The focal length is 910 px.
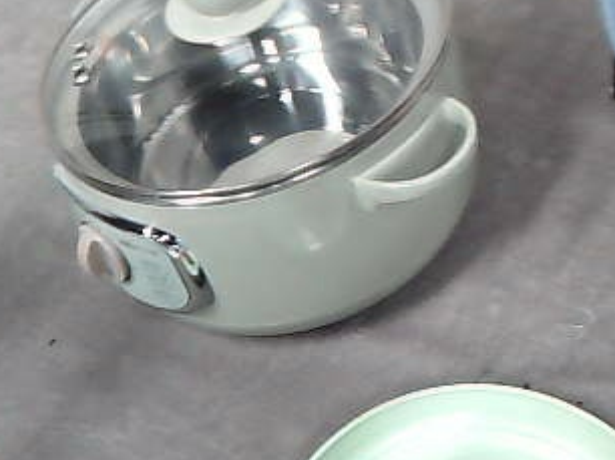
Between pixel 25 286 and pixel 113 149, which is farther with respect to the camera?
pixel 25 286

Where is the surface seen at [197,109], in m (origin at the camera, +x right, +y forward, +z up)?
(-0.072, 0.596, 0.079)

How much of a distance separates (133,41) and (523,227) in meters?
0.27

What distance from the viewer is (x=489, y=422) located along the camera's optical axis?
465 millimetres

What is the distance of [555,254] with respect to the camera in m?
0.54

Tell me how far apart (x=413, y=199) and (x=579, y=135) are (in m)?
0.18

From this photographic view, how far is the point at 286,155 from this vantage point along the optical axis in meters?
0.60

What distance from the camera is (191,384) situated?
0.54 meters

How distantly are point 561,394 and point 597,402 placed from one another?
0.02 metres

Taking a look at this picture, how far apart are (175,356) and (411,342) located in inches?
5.71

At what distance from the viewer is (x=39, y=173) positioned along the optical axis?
0.70 m

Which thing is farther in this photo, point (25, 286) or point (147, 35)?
point (25, 286)

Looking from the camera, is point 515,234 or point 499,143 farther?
point 499,143

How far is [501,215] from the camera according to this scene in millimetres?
570

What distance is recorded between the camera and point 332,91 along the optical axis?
0.60 meters

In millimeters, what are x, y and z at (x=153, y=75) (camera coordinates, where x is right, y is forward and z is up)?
(-97, 573, 97)

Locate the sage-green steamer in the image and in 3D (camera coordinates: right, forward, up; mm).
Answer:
[256, 123], at (-35, 612, 72)

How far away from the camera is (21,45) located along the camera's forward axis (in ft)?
2.71
